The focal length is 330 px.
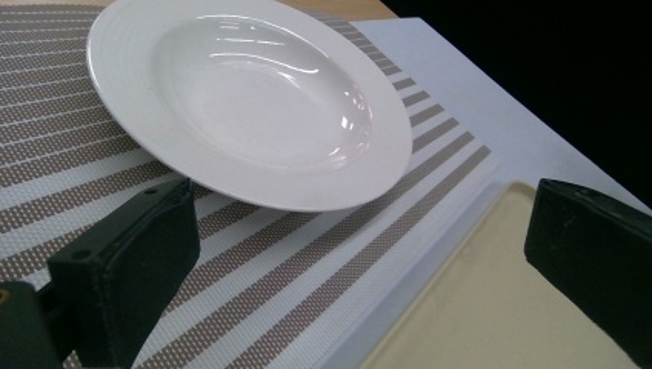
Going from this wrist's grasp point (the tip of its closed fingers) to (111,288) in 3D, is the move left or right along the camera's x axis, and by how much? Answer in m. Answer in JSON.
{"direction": "left", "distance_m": 0.046}

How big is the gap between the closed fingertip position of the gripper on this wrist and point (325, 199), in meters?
0.069

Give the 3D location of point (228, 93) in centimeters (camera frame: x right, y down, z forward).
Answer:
(-7.0, -6.6, 24.0)

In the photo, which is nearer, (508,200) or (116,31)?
(116,31)

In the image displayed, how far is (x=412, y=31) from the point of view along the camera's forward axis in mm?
488

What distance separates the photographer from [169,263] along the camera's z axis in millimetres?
76

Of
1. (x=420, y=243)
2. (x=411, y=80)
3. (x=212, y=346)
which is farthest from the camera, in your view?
(x=411, y=80)

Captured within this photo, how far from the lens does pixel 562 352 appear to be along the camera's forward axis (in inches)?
8.85

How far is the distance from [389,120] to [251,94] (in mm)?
107

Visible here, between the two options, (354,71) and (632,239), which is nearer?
(632,239)

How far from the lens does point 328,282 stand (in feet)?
0.620

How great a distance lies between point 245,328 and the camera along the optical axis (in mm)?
157

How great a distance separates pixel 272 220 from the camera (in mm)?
199

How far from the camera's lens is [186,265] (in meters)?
0.084

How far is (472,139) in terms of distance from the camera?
14.33 inches

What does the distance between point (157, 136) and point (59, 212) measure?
0.186 feet

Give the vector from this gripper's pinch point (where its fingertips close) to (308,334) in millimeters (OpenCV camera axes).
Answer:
(-19, 73, 55)

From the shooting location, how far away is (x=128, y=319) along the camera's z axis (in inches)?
2.44

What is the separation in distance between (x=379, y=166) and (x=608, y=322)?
0.511 ft

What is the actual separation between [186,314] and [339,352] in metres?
0.076

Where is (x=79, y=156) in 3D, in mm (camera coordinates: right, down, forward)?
(-130, -15, 174)

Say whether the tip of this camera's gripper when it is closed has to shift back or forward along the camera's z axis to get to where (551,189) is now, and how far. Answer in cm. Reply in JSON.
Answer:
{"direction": "back", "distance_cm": 2.8}

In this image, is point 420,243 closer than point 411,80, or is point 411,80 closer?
point 420,243

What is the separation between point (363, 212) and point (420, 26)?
40.3 centimetres

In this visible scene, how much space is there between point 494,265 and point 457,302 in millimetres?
57

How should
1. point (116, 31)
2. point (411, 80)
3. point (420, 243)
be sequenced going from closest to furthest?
point (116, 31) → point (420, 243) → point (411, 80)

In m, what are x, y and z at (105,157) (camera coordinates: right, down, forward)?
(-0.120, -0.015, 0.180)
